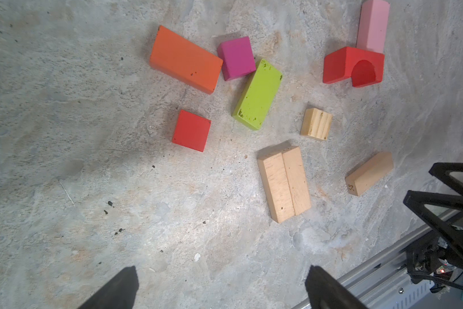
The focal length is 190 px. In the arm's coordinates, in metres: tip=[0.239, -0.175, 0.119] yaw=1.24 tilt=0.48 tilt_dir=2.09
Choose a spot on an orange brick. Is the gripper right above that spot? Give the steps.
Orange brick: pixel (185, 59)
Where the gripper would land: (184, 206)
Gap right in the image ≈ 0.000 m
Gap up in the image ≈ 0.130 m
Image right, in the arm's axes = (cos(yaw), sin(yaw)) = (cos(1.24), sin(1.24)) = (0.325, 0.946)
Image up, in the arm's axes = (-sin(yaw), cos(yaw)) = (-0.946, 0.325)
Move = gap right × image right + gap up × image up = 0.000 × (0.325, 0.946) + 0.130 × (-0.946, 0.325) = (-0.123, 0.042) m
New position = tip + move = (0.239, -0.175) + (-0.123, 0.042) = (0.116, -0.133) m
Length of the move = √((-0.123)² + 0.042²) = 0.130 m
Lined up (within 0.02 m)? 0.130 ≥ 0.02, so no
